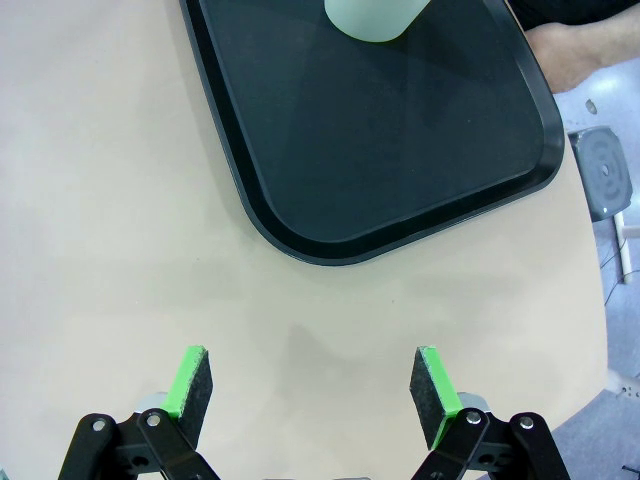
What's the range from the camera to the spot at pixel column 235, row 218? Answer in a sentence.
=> It's roughly 0.234 metres from the lens.
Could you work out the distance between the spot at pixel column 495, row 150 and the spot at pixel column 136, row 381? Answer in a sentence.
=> It's about 0.322 metres.
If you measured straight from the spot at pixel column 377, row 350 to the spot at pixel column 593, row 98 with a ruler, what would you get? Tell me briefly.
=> Estimated: 1.866 metres.
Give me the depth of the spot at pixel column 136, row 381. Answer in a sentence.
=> I'd say 0.227 metres.
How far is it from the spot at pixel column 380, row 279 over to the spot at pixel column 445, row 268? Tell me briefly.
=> About 0.051 metres, straight-line.
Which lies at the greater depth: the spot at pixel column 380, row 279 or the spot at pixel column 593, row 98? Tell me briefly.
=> The spot at pixel column 593, row 98.
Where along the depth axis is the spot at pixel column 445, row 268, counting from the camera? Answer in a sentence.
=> The spot at pixel column 445, row 268 sits about 0.255 metres away.
